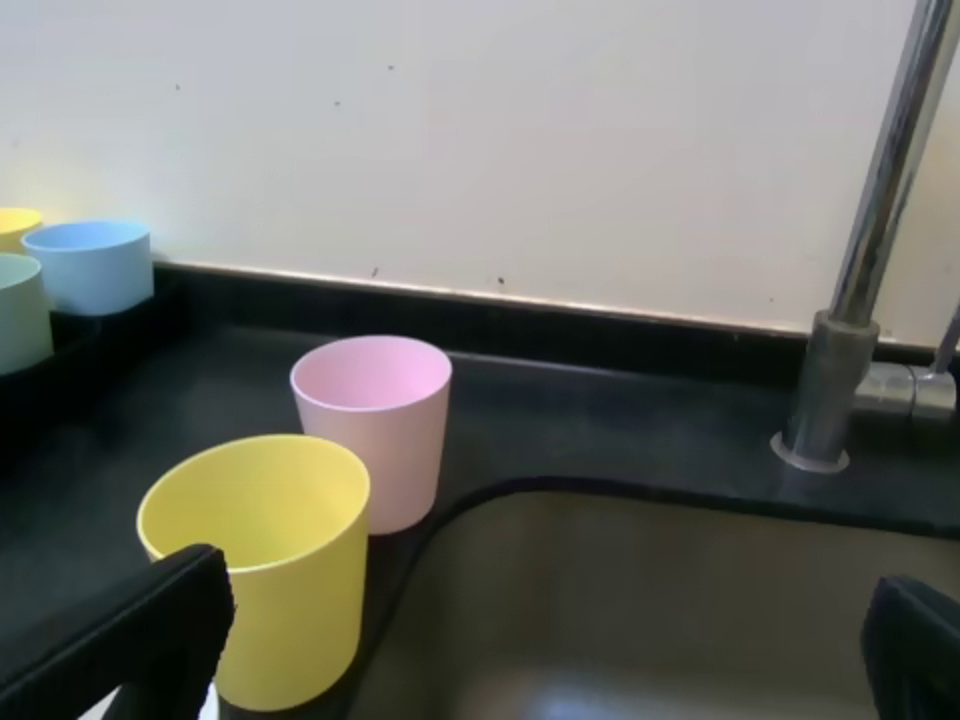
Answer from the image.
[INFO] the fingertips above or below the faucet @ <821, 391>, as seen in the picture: below
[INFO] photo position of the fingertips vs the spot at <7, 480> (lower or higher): lower
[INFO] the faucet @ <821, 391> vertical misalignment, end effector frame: down: 12.0 cm
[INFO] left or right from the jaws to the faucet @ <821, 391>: right
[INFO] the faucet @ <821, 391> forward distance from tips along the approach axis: 26.7 cm
